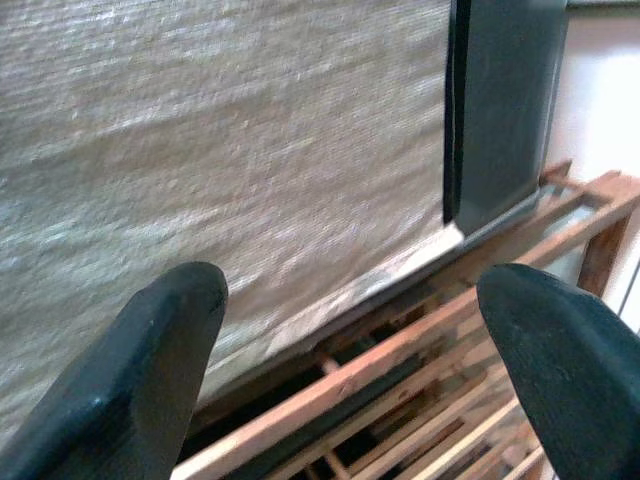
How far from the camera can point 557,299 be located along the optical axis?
0.071 m

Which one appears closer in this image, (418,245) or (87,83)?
(87,83)

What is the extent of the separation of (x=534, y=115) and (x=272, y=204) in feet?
0.648

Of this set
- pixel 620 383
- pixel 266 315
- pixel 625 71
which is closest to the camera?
pixel 620 383

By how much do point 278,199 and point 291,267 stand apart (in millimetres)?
39

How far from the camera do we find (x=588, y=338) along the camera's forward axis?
63 mm

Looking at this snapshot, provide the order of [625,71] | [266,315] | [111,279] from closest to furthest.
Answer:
[111,279] < [266,315] < [625,71]

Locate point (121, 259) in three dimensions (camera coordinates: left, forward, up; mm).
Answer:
(76, 153, -8)

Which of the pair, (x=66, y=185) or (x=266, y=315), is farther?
(x=266, y=315)

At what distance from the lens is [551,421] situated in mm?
74

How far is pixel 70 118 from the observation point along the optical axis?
129 mm

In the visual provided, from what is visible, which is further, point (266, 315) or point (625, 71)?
point (625, 71)

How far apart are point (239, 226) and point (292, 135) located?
0.147 ft

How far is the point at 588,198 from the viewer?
13.82 inches

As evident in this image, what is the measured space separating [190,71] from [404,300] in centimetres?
19.3

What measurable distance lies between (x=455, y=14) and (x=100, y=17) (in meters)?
0.155

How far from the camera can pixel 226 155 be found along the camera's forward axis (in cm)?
16.0

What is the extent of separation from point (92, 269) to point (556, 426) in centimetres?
15.0

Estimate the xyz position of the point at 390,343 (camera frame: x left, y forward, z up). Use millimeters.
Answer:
(-43, 262, -67)

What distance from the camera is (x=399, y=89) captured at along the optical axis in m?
0.194

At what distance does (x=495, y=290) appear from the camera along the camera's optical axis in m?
0.093

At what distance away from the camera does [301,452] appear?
41.3 centimetres

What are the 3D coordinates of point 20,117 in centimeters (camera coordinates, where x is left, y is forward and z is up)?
(9.2, 12.2, 3.7)
